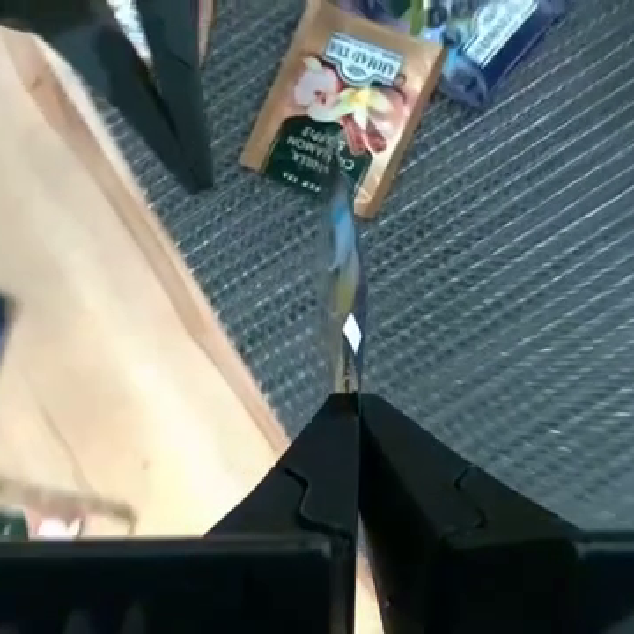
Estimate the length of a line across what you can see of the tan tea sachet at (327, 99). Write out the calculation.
Real span ≈ 6.2 cm
Edges: (276, 77), (411, 135)
Apparent span = √((411 − 276)² + (135 − 77)²) = 147 px
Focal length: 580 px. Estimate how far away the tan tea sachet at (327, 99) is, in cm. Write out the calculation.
Distance from the camera = focal length × real span / apparent span = 580 × 6.2 / 147 = 24.5 cm
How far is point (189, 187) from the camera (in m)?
0.180
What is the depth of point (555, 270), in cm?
22.3
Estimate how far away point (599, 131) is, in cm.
22.3
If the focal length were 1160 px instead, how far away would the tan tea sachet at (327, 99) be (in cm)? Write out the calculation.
Distance from the camera = focal length × real span / apparent span = 1160 × 6.2 / 147 = 48.9 cm
